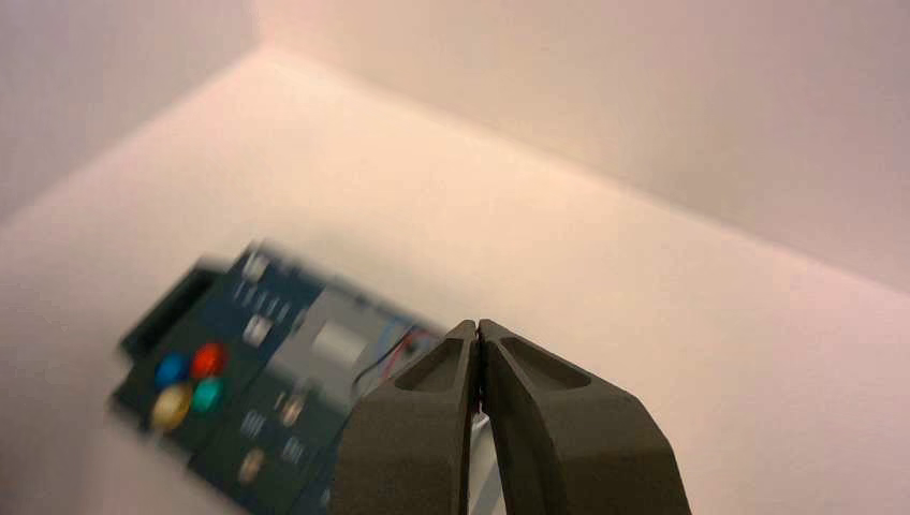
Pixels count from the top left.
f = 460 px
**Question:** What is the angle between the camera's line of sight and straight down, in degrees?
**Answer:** 34

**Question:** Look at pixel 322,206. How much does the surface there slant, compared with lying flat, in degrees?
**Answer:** 0

